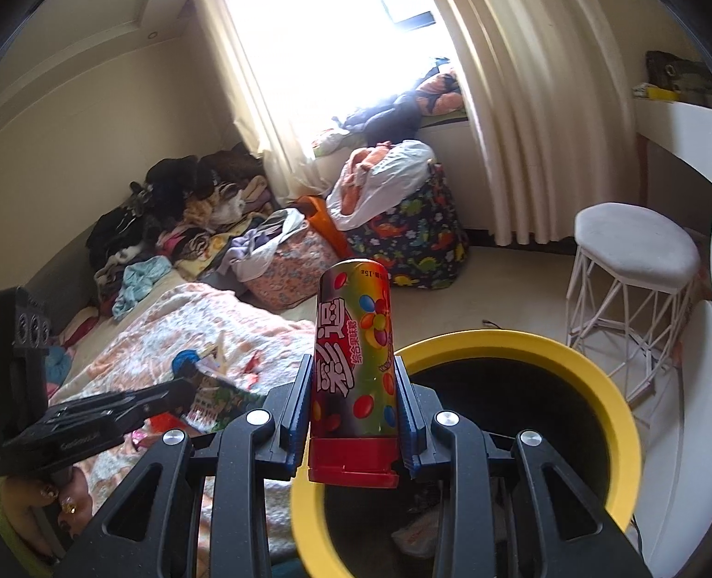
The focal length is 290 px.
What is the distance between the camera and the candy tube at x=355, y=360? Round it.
4 in

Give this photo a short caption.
Gripper holding a candy tube over a bin

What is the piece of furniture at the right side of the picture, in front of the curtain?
A stool with a grey cushioned seat

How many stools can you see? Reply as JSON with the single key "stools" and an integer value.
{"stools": 1}

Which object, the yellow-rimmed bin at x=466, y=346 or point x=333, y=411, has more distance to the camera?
the yellow-rimmed bin at x=466, y=346

